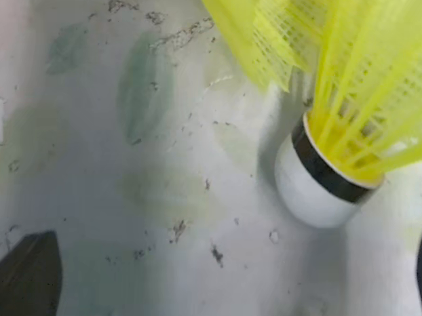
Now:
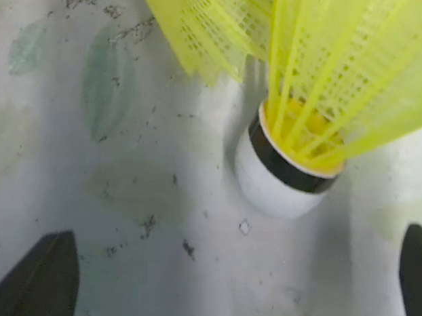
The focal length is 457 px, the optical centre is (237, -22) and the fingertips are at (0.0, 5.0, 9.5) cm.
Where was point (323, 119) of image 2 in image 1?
[374, 129]
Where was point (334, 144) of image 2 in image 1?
[381, 155]
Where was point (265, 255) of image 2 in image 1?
[295, 265]
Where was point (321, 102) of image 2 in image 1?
[375, 113]
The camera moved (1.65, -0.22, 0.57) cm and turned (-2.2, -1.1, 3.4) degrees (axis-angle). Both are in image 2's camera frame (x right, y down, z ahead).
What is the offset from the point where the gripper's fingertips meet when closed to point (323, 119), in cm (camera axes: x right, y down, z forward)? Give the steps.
In image 1: (374, 129)
Lens distortion: small
Corrected for the turn = (374, 129) rotated by (2.2, 1.1, -3.4) degrees = (390, 102)
Parallax in x = 390 − 323 = 67 px
Pixels from centre = 390 − 237 = 153 px
Depth = (focal length × move right − pixels from centre × move ahead) ÷ parallax = (457 × 1.65 − 153 × 0.57) ÷ 67 = (754.05 − 87.21) ÷ 67 = 666.84 ÷ 67 = 10.0 cm
Right of the camera ≈ 1.9 cm
Down from the camera ≈ 2.9 cm
From the fingertips = (right, down, depth) − fingertips = (1.9, 2.9, 10.0) − (0.0, 5.0, 9.5) = (1.9, -2.1, 0.5) cm
Between the fingers? maybe
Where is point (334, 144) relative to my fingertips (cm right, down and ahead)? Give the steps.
In image 1: (381, 155)
Lens distortion: small
Corrected for the turn = (381, 155) rotated by (2.2, 1.1, -3.4) degrees = (398, 127)
Parallax in x = 398 − 334 = 64 px
Pixels from centre = 398 − 237 = 161 px
Depth = (focal length × move right − pixels from centre × move ahead) ÷ parallax = (457 × 1.65 − 161 × 0.57) ÷ 64 = (754.05 − 91.77) ÷ 64 = 662.28 ÷ 64 = 10.3 cm
Right of the camera ≈ 2.2 cm
Down from the camera ≈ 3.5 cm
From the fingertips = (right, down, depth) − fingertips = (2.2, 3.5, 10.3) − (0.0, 5.0, 9.5) = (2.2, -1.5, 0.8) cm
Between the fingers? maybe
